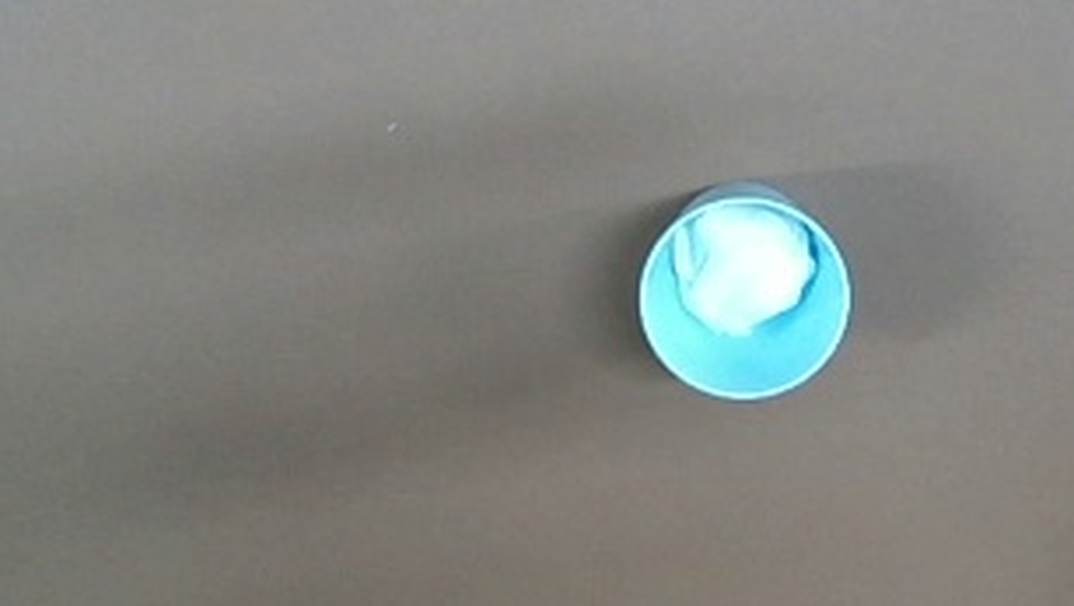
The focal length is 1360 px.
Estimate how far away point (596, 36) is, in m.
0.552
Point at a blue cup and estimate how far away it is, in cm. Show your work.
Pixel: (767, 359)
Edges: (670, 225), (816, 371)
Size in pixels = √((816 - 670)² + (371 - 225)²) = 206 px
Real size ≈ 8.4 cm
Distance = focal length × real size / size in pixels = 1360 × 8.4 / 206 = 55.5 cm
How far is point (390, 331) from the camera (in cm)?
58.7
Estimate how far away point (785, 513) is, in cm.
61.1
